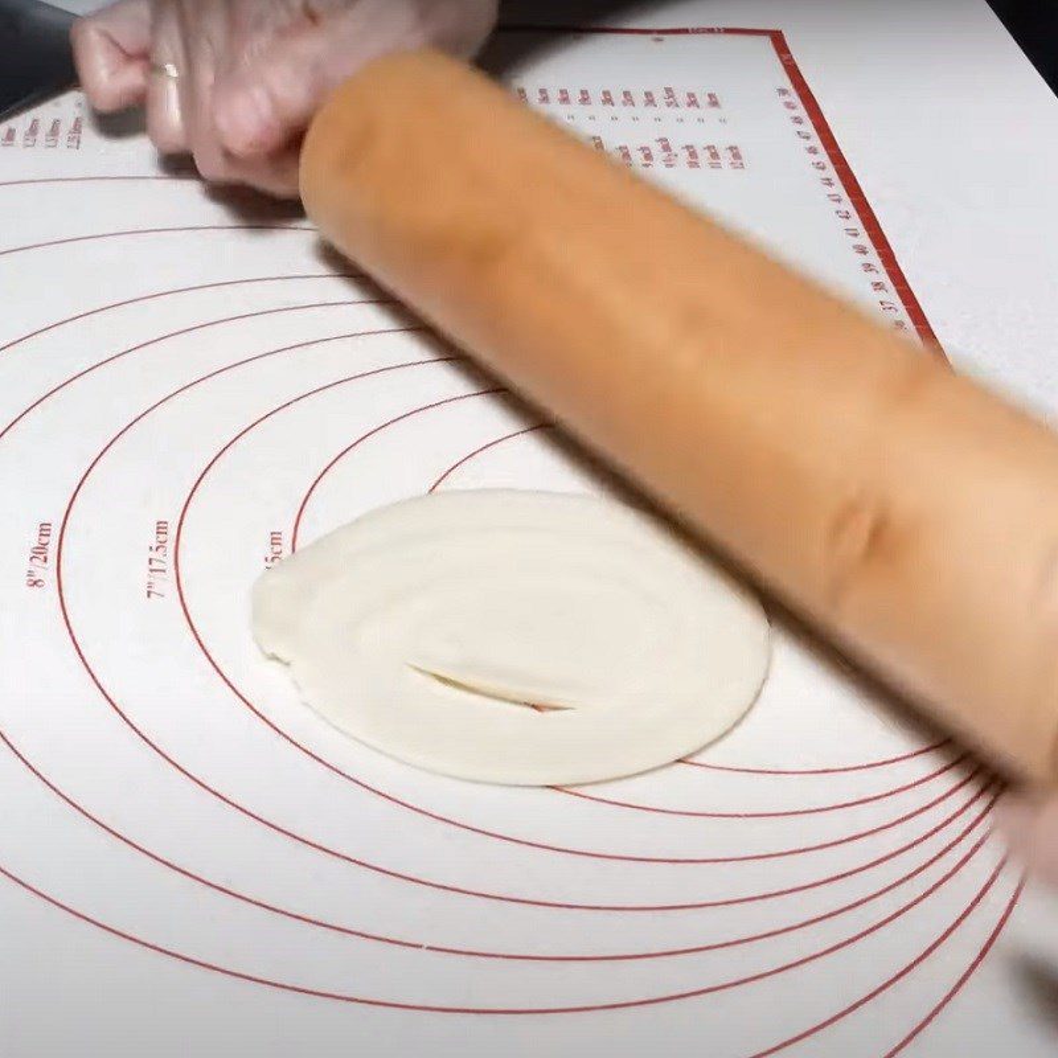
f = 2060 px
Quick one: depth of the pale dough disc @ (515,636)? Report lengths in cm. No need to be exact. 43 centimetres.
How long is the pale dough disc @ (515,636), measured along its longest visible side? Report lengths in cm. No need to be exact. 11 centimetres.
